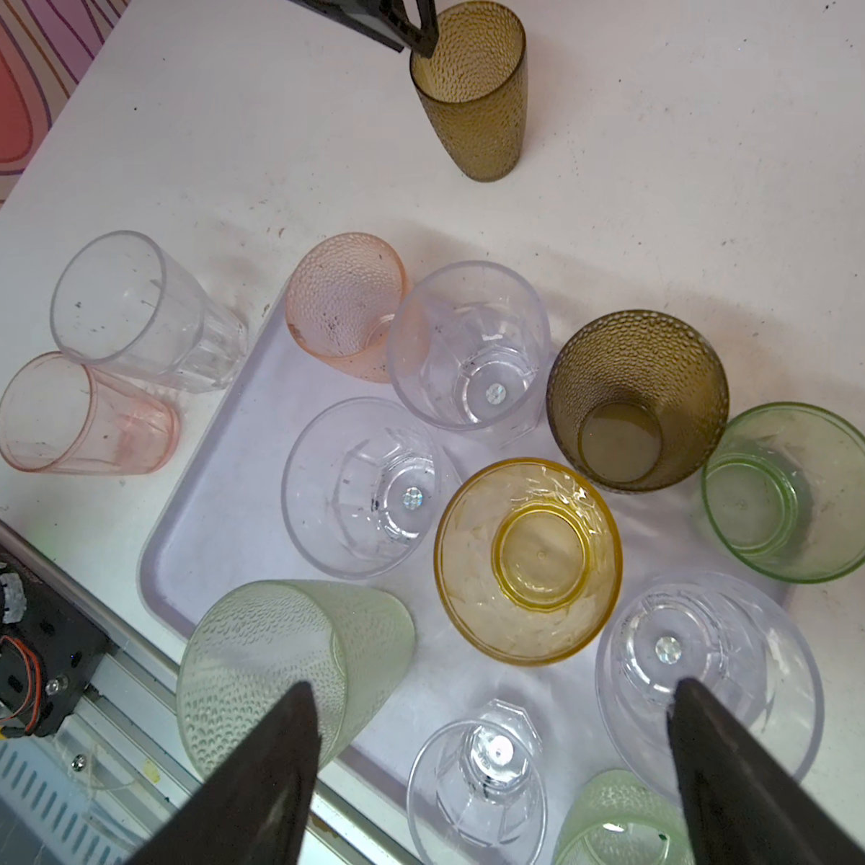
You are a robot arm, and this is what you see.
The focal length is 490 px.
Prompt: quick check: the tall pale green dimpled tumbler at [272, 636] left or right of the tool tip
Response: left

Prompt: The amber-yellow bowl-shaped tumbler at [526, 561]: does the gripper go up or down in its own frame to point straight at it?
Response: down

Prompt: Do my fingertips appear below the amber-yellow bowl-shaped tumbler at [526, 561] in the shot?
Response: yes

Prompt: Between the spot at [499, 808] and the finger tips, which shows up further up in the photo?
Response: the finger tips

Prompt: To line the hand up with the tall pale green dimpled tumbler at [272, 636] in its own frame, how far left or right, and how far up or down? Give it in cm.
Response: 8.7 cm left; 7.5 cm down

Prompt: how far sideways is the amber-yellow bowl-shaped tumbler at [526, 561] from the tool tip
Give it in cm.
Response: 2.7 cm right

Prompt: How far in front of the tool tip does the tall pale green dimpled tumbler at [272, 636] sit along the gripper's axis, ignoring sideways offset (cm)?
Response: around 8.4 cm

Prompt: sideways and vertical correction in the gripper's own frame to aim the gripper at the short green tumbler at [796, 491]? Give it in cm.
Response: 17.5 cm right; 6.1 cm down

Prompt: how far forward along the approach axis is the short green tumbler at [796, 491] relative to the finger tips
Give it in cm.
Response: around 16.2 cm

